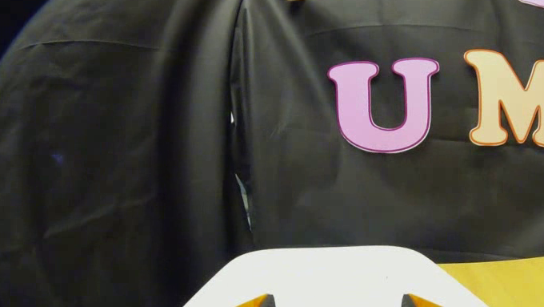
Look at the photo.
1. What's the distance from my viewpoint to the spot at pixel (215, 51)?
~67.8 cm
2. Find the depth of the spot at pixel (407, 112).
~55.8 cm
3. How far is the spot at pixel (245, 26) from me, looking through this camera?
~74.5 cm
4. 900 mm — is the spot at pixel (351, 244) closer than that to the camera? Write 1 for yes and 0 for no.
1
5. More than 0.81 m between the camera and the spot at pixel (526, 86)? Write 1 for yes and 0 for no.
0
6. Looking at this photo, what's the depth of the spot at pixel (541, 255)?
~35.3 cm
